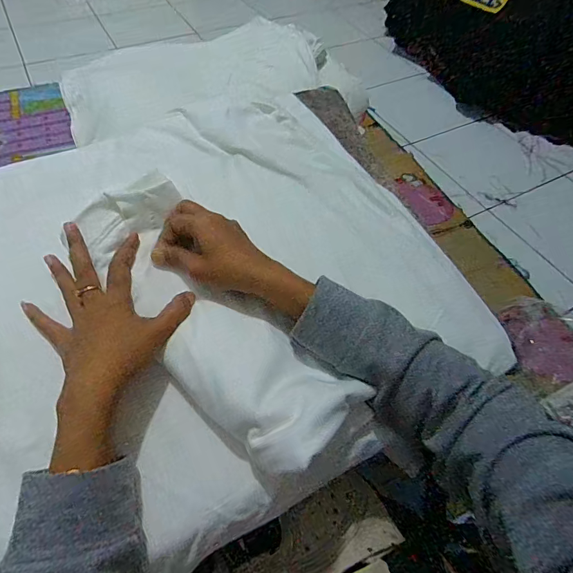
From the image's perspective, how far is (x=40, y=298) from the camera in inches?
14.41

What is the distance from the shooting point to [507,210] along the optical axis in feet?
3.172

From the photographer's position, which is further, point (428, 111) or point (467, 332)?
point (428, 111)

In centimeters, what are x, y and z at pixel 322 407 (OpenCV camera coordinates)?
(3.0, 9.8, 30.8)

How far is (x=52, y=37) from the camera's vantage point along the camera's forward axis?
4.758 feet

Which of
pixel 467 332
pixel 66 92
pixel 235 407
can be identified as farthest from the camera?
pixel 66 92

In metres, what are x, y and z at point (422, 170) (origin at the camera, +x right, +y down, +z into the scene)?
(0.364, -0.311, 1.018)

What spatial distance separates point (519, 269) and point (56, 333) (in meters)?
0.878

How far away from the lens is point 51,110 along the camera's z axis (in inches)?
43.89

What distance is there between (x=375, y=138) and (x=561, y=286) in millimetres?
604

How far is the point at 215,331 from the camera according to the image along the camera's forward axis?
0.343m

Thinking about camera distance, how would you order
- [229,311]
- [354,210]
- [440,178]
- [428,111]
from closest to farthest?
[229,311] < [354,210] < [440,178] < [428,111]

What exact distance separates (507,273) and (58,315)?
2.884 feet

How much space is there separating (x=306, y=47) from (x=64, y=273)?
2.605 feet

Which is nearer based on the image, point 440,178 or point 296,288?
point 296,288

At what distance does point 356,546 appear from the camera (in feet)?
1.334

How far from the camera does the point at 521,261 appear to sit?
0.973 metres

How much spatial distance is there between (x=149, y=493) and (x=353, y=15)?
5.871 ft

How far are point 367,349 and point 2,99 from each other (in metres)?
1.353

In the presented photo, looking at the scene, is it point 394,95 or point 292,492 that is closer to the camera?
point 292,492

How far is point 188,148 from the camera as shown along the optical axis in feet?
1.507

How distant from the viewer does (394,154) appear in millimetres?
1065

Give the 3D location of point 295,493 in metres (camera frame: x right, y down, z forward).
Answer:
(0.008, 0.185, 0.339)
